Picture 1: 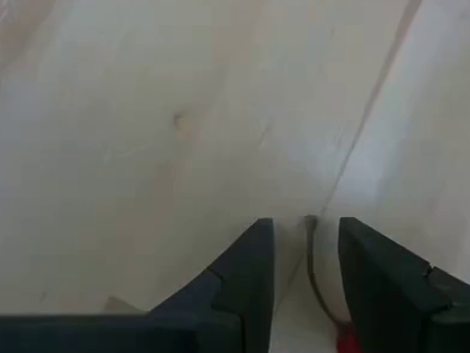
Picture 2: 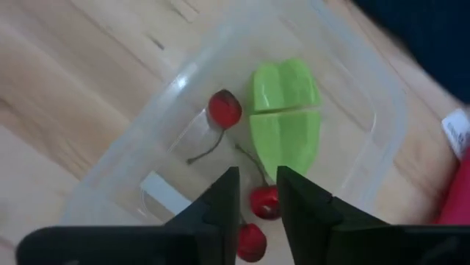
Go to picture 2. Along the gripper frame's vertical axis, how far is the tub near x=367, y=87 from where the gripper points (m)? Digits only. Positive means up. 0.02
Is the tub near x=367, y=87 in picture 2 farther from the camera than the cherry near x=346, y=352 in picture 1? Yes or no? yes
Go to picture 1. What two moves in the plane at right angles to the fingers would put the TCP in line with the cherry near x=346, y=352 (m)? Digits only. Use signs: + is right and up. [0.01, -0.03]
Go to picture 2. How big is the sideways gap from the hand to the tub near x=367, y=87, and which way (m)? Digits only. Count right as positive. 0.11
